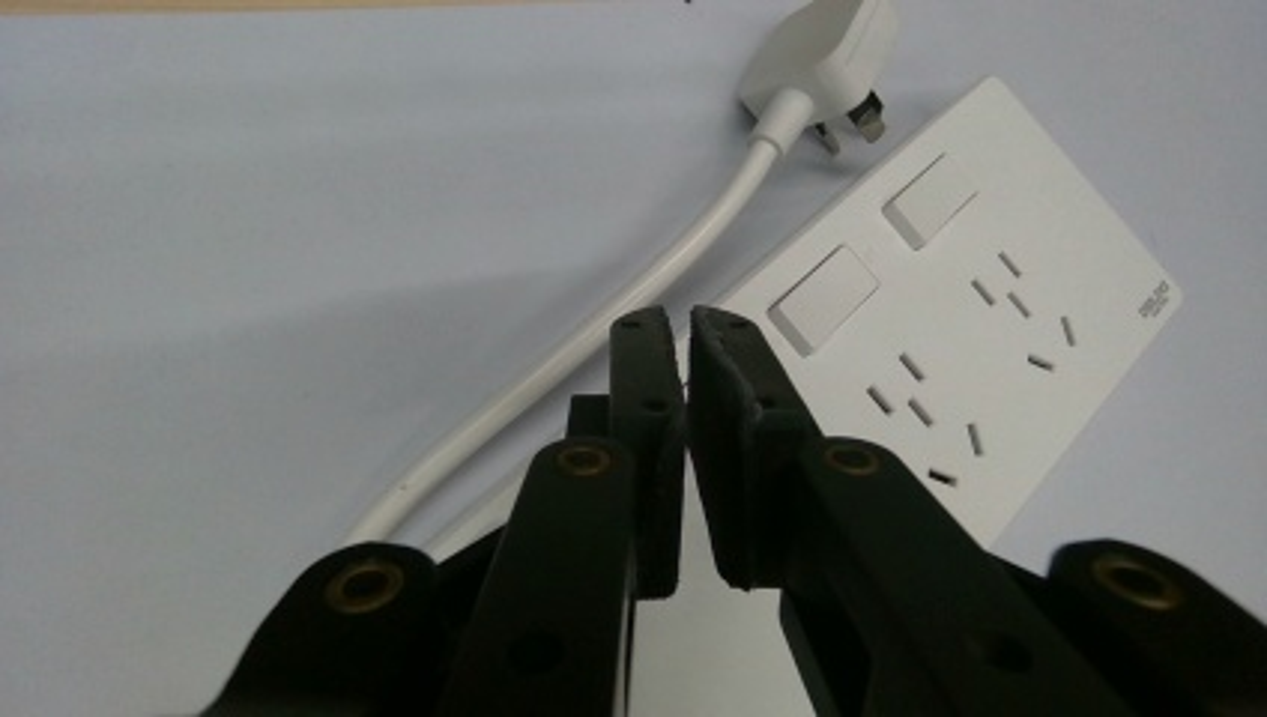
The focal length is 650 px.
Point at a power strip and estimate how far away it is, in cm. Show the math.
Location: (960, 306)
Edges: (856, 190), (1071, 439)
Size in the image = √((1071 − 856)² + (439 − 190)²) = 329 px
Actual size ≈ 8.2 cm
Depth = focal length × actual size ÷ size in the image = 650 × 8.2 ÷ 329 = 16.2 cm
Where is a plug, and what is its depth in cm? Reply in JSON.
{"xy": [820, 61], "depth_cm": 16.1}
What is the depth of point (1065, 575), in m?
0.060
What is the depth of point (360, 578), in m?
0.061
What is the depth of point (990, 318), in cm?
16.4
